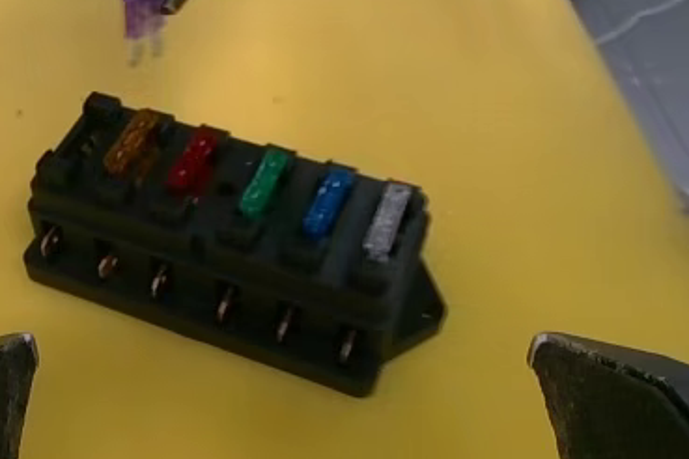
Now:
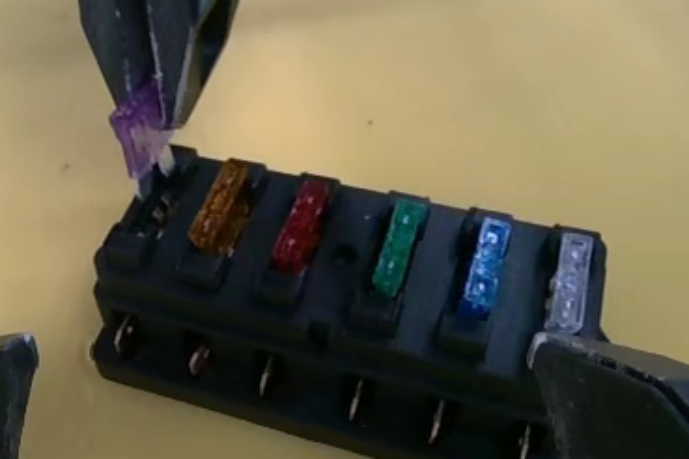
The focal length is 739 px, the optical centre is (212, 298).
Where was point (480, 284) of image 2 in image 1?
[320, 214]
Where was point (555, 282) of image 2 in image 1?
[377, 216]
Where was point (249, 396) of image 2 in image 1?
[144, 298]
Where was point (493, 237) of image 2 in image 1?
[336, 182]
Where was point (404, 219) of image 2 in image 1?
[271, 163]
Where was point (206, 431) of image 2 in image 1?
[109, 329]
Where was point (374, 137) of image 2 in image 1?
[283, 111]
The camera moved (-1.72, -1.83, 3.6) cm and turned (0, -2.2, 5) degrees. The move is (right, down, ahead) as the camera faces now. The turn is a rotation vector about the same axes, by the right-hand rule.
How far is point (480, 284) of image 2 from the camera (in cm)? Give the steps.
Match in image 1: (320, 214)
Lens distortion: small
With the camera's turn undone = (320, 214) rotated by (0, 2.2, -5) degrees = (341, 203)
Disparity in x = 341 - 480 = -139 px
Pixels from centre = 341 - 212 = 129 px
Depth = (focal length × move right - pixels from centre × move ahead) / disparity = (739 × (-1.72) - 129 × 3.6) / (-139) = (-1271.08 - 464.4) / (-139) = -1735.48 / (-139) = 12.5 cm
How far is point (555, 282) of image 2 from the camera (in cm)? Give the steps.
Match in image 1: (377, 216)
Lens distortion: small
With the camera's turn undone = (377, 216) rotated by (0, 2.2, -5) degrees = (399, 200)
Disparity in x = 399 - 555 = -156 px
Pixels from centre = 399 - 212 = 187 px
Depth = (focal length × move right - pixels from centre × move ahead) / disparity = (739 × (-1.72) - 187 × 3.6) / (-156) = (-1271.08 - 673.2) / (-156) = -1944.28 / (-156) = 12.5 cm
